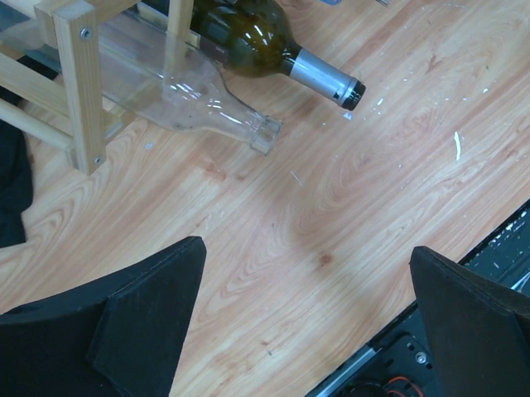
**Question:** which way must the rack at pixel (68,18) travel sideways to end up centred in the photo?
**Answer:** right

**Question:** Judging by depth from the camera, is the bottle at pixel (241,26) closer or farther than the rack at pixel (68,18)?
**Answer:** farther

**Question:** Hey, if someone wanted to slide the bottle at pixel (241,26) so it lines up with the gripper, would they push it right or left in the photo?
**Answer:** right

